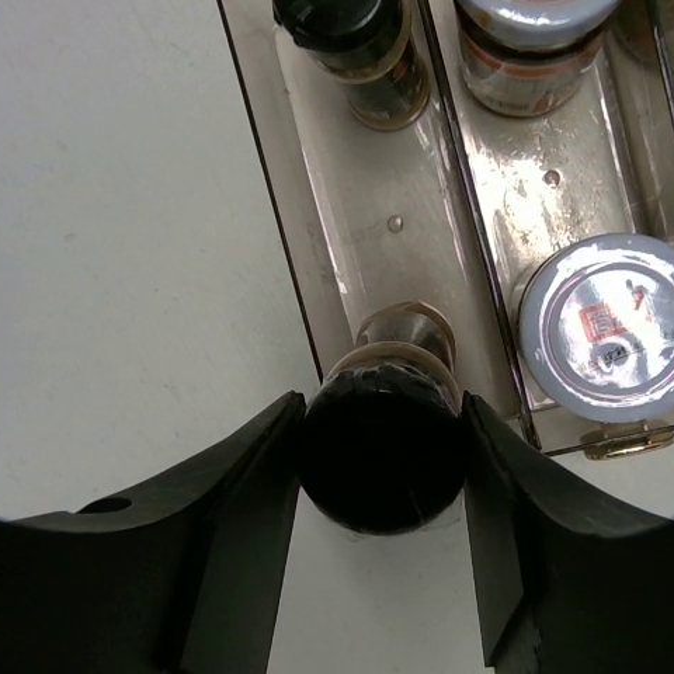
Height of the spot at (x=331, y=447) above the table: 157 millimetres.
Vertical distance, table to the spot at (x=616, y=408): 99 millimetres.
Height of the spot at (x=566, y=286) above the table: 98 millimetres.
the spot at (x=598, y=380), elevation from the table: 99 millimetres.
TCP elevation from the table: 136 millimetres.
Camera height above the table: 280 millimetres.
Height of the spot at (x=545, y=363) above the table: 98 millimetres.
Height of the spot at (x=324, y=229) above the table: 0 millimetres.
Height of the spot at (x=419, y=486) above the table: 153 millimetres.
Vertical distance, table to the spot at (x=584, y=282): 99 millimetres.
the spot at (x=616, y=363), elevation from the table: 100 millimetres.
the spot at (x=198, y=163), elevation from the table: 0 millimetres.
